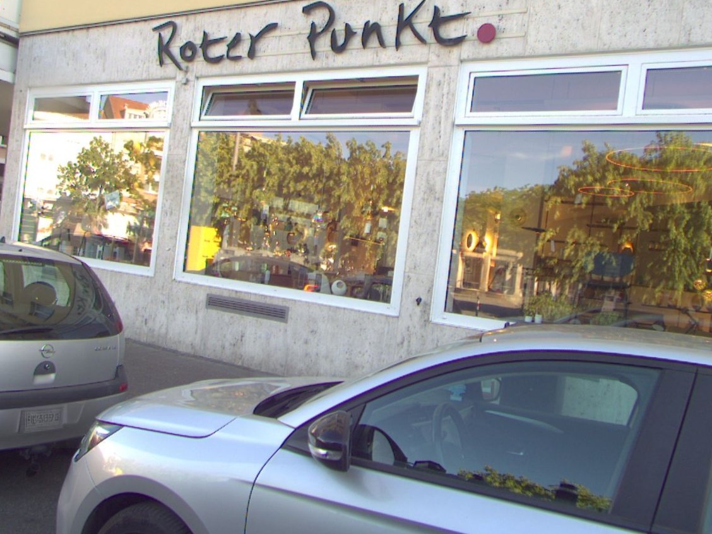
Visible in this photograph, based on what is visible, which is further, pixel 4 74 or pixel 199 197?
pixel 4 74

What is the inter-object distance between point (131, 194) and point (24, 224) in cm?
542

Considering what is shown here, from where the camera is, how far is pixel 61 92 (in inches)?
372

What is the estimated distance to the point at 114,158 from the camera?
11.4m

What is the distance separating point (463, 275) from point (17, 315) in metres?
4.22

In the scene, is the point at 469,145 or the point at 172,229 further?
the point at 172,229

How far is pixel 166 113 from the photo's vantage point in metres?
10.2

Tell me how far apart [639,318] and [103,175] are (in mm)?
9529

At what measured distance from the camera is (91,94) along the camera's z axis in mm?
9120

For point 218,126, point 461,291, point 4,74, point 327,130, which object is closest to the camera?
point 461,291

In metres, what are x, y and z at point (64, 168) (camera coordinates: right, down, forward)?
(-5.06, -1.65, 10.54)

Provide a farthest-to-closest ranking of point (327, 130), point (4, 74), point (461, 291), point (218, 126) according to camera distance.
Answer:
point (4, 74) > point (218, 126) > point (327, 130) > point (461, 291)

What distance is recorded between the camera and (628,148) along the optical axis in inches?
265

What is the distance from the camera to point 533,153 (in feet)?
37.8

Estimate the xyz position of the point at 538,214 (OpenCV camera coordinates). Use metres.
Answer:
(3.26, -0.91, 11.39)

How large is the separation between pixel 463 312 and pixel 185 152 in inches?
166

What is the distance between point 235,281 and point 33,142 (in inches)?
184

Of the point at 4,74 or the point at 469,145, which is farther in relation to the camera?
the point at 4,74

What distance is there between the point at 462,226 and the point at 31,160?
24.1 feet

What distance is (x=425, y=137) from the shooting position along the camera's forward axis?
6578mm

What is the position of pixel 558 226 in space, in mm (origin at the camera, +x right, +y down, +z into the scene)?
(6161, -1175, 19380)

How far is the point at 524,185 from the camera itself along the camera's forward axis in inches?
453

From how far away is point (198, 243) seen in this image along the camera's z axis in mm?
8420
